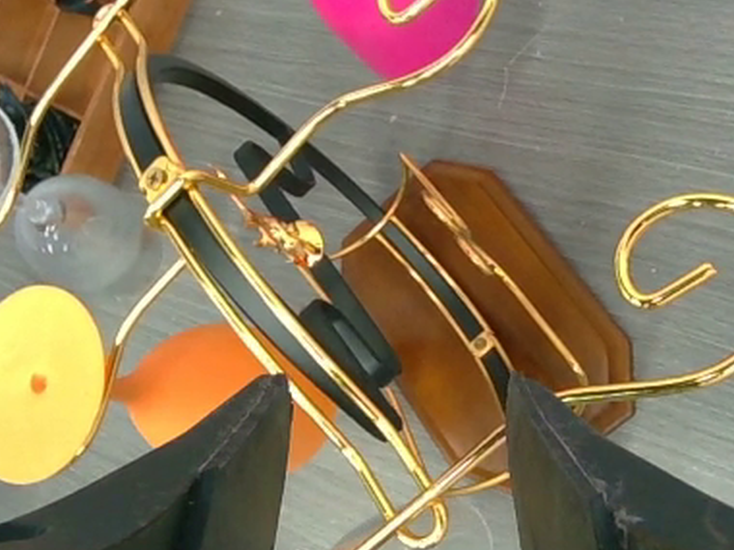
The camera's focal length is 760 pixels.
Question: What's the distance to point (731, 193) from the camera position?
Answer: 43.8 centimetres

Question: What distance is point (580, 47) from the camera at?
Answer: 49.8 centimetres

Question: Is point (698, 78) less than 97 centimetres out from the lens?
Answer: Yes

